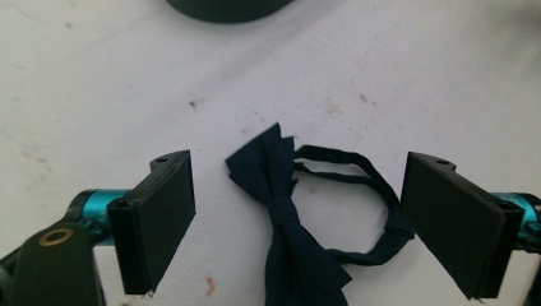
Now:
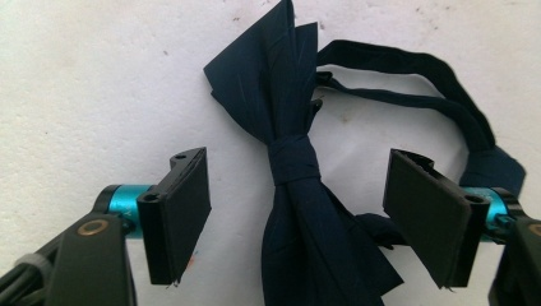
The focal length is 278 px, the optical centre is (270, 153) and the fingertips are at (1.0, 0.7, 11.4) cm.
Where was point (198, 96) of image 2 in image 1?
[220, 177]
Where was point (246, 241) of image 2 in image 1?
[253, 273]
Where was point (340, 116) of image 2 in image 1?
[309, 189]
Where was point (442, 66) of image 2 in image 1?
[365, 160]
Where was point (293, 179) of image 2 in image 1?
[284, 221]
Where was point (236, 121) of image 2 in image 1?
[246, 191]
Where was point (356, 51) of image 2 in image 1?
[316, 151]
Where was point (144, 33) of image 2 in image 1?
[186, 138]
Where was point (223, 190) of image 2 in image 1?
[236, 237]
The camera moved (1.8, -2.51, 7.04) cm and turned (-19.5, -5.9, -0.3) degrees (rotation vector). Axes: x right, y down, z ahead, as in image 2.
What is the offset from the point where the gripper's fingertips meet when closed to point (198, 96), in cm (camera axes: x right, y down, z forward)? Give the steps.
Match in image 1: (220, 177)
Lens distortion: small
Corrected for the turn = (220, 177) rotated by (19.5, 5.9, 0.3) degrees = (248, 81)
Shift in x = 248 − 198 = 50 px
Pixels from centre = 248 − 270 = -22 px
Depth = (focal length × move right − pixels from centre × move ahead) / shift = (278 × 1.8 − (-22) × 7.04) / 50 = (500.4 − (-154.88)) / 50 = 655.28 / 50 = 13.1 cm
Right of the camera = (x − centre x) × depth / focal length = (198 − 270) × 13.1 / 278 = -3.4 cm
Down from the camera = (y − centre y) × depth / focal length = (96 − 153) × 13.1 / 278 = -2.7 cm
From the fingertips = (right, down, depth) − fingertips = (-3.4, -2.7, 13.1) − (1.0, 0.7, 11.4) = (-4.4, -3.4, 1.7) cm
Is that point where the fingertips would close? no
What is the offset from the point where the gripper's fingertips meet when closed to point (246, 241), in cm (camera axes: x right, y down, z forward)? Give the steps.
Match in image 1: (253, 273)
Lens distortion: small
Corrected for the turn = (253, 273) rotated by (19.5, 5.9, 0.3) degrees = (282, 172)
Shift in y = 172 − 241 = -69 px
Pixels from centre = 172 − 153 = 19 px
Depth = (focal length × move down − pixels from centre × move ahead) / shift = (278 × (-2.51) − 19 × 7.04) / (-69) = (-697.78 − 133.76) / (-69) = -831.54 / (-69) = 12.1 cm
Right of the camera = (x − centre x) × depth / focal length = (246 − 270) × 12.1 / 278 = -1.0 cm
Down from the camera = (y − centre y) × depth / focal length = (241 − 153) × 12.1 / 278 = 3.8 cm
From the fingertips = (right, down, depth) − fingertips = (-1.0, 3.8, 12.1) − (1.0, 0.7, 11.4) = (-2.0, 3.1, 0.7) cm
Is that point where the fingertips would close? no
